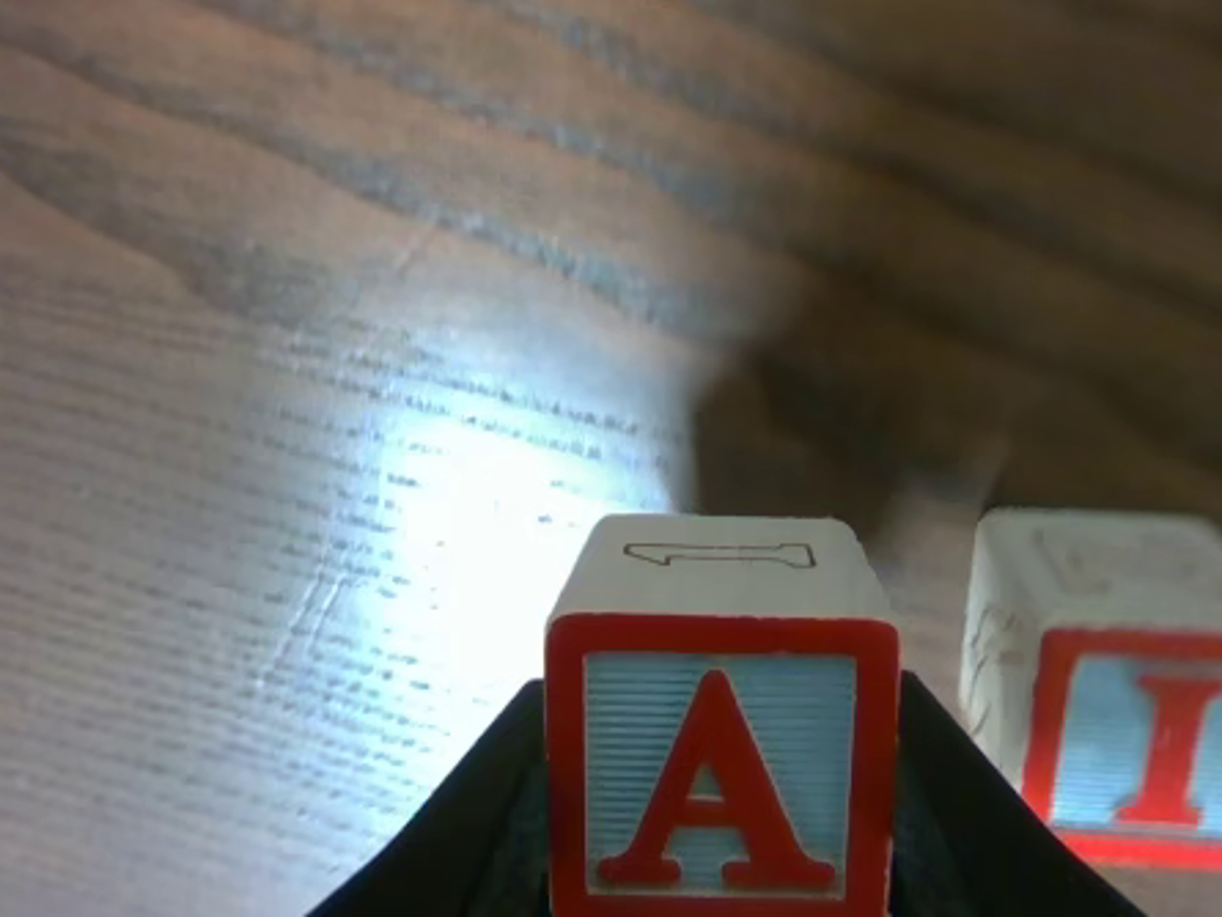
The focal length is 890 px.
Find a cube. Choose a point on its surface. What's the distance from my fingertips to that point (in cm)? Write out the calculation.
Where the fingertips would meet: pixel (703, 745), depth ≈ 9.5 cm
Cube: pixel (1143, 652), depth ≈ 9.0 cm
Forward = object depth - fingertip depth = 9.0 - 9.5 = -0.5 cm
Right of the fingertips ≈ 4.5 cm
Down from the fingertips ≈ -1.1 cm
Distance = sqrt(forward^2 + right^2 + down^2) = sqrt((-0.5)^2 + 4.5^2 + (-1.1)^2) = 4.7 cm
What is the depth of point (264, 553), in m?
0.13
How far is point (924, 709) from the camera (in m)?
0.08
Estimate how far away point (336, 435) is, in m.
0.13
